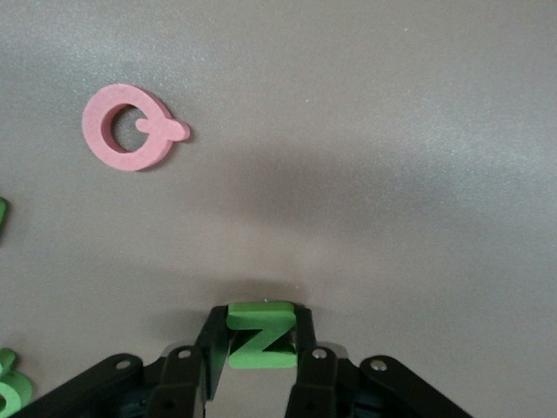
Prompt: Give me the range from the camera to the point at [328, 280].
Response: 15.5 centimeters

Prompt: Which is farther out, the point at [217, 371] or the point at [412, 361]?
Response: the point at [412, 361]

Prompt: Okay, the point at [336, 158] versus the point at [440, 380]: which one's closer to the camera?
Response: the point at [336, 158]

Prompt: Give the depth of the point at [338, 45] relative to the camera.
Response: 13.2 centimeters

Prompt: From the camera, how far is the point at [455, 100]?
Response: 13.9 centimeters

